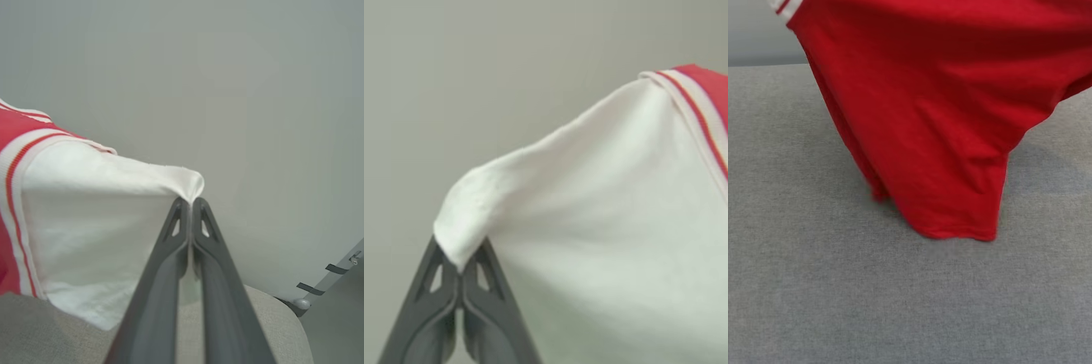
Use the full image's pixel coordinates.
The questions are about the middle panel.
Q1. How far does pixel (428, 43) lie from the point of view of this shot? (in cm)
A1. Around 40.1 centimeters

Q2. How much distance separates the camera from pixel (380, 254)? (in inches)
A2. Around 17.8 inches

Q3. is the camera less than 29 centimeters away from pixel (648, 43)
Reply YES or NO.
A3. NO

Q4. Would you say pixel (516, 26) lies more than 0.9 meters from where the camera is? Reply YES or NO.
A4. NO

